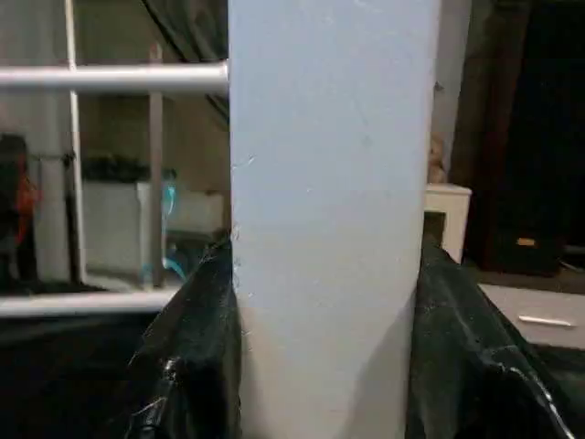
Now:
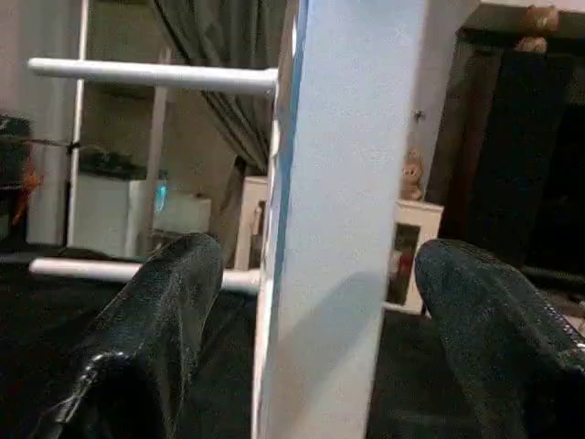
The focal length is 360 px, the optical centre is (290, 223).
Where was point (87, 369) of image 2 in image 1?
on the gripper
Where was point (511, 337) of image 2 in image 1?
on the gripper
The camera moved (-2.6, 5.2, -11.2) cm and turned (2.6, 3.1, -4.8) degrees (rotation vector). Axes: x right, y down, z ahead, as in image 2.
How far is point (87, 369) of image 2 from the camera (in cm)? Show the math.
Same point in image 1: it moves with the camera, so can't triangulate
Estimated depth ≈ 5.7 cm
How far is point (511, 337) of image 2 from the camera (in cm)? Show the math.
Same point in image 1: it moves with the camera, so can't triangulate
Estimated depth ≈ 6.8 cm
